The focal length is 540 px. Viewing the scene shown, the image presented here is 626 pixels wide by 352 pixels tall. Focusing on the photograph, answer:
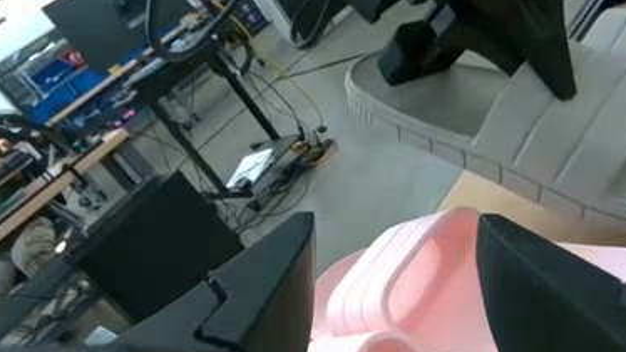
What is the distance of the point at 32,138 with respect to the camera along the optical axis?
2956 millimetres

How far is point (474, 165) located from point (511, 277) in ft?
0.766

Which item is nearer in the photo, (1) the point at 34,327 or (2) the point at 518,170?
(2) the point at 518,170

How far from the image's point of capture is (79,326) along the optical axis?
276.2 cm

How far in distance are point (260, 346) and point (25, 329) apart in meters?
2.944

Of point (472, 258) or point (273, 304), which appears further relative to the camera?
point (472, 258)

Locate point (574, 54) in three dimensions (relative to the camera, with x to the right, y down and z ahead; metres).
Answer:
(0.158, -0.073, 0.313)

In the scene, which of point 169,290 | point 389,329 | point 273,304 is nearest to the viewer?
point 273,304

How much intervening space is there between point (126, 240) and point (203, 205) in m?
0.368

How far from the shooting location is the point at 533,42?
0.947ft

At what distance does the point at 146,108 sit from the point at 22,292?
1.109 m

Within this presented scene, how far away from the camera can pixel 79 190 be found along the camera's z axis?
2746 millimetres

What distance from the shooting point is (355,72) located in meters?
0.388

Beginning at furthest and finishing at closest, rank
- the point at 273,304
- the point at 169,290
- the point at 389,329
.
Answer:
1. the point at 169,290
2. the point at 389,329
3. the point at 273,304

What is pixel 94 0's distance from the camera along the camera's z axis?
278.2 centimetres

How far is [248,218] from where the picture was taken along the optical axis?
122.20 inches

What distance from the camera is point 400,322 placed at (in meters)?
0.310

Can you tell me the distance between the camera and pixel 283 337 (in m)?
0.078

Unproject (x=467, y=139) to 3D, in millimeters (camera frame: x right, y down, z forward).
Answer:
(90, -21, 310)

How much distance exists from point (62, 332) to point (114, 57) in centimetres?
136.7

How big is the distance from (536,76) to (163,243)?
2.333 meters

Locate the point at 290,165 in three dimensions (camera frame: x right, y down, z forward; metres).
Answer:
(-0.128, -0.069, 3.241)

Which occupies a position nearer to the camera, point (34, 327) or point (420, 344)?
point (420, 344)
